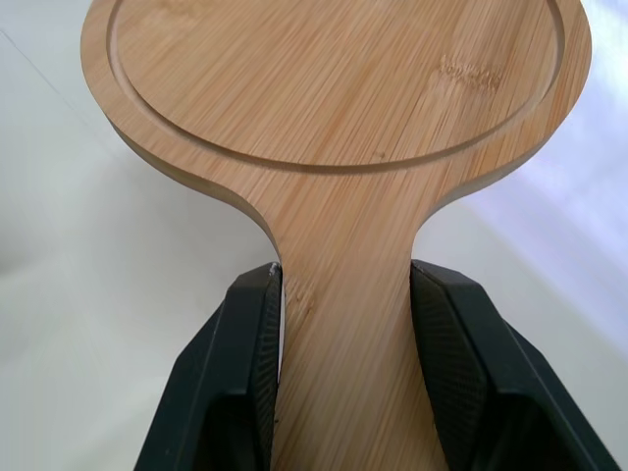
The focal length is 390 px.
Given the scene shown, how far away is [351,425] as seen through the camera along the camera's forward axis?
0.260ft

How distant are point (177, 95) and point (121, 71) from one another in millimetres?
25

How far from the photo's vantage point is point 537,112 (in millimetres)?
122

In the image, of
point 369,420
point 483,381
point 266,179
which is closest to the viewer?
point 483,381

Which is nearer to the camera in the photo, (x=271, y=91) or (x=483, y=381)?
(x=483, y=381)

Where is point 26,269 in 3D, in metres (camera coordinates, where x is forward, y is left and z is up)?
(0.192, 0.143, -0.016)

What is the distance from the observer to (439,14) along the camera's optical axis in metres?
0.14

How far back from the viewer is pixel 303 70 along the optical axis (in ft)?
0.42

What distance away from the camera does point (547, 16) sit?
0.455 ft

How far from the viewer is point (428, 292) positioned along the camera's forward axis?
0.264ft

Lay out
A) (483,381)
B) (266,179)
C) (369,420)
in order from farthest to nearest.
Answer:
1. (266,179)
2. (369,420)
3. (483,381)

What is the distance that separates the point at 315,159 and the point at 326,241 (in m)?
0.03

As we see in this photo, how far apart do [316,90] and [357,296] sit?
70 mm

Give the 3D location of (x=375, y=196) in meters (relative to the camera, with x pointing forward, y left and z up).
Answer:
(0.107, -0.017, 0.011)

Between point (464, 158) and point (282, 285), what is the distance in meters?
0.07

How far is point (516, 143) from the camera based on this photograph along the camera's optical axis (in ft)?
0.39

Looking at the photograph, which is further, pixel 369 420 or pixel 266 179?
pixel 266 179

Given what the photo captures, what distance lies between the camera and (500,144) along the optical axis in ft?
0.39

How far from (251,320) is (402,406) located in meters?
0.04

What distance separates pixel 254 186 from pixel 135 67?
0.212 feet

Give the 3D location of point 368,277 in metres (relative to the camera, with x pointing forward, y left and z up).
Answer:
(0.095, -0.013, -0.010)

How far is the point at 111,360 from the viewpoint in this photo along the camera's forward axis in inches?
7.27

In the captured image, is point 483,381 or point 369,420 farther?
point 369,420
